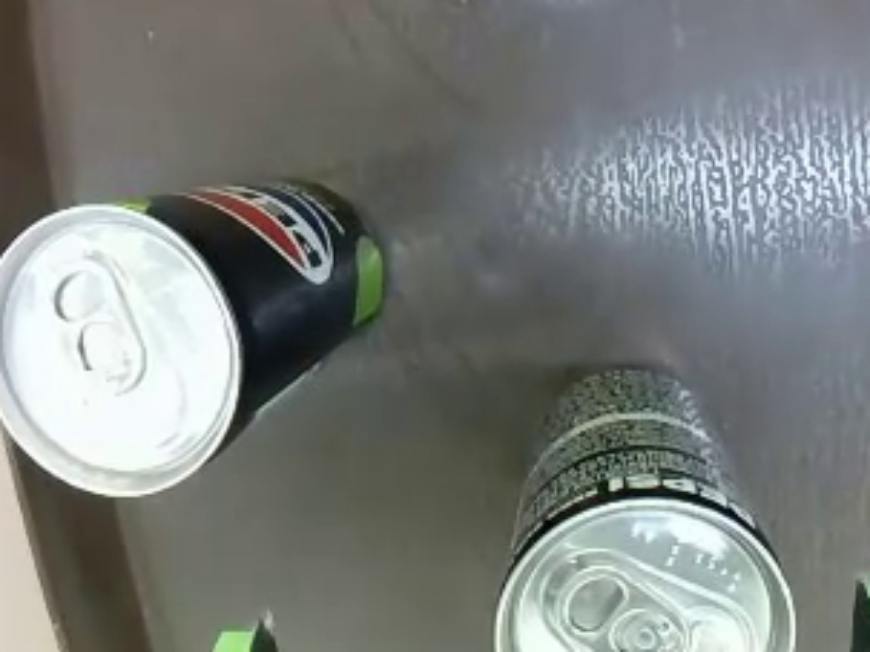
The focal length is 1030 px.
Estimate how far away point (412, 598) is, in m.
0.30
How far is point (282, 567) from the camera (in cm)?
30.7
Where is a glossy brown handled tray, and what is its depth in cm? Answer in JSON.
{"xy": [633, 150], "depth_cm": 27.3}
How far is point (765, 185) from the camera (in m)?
0.27
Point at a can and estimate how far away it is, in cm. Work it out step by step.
Position in the image: (644, 616)
Edges: (494, 640), (750, 515)
Apparent size = √((750 − 494)² + (640 − 515)²) = 285 px
True size ≈ 4.9 cm
Depth = focal length × true size / apparent size = 1030 × 4.9 / 285 = 17.7 cm
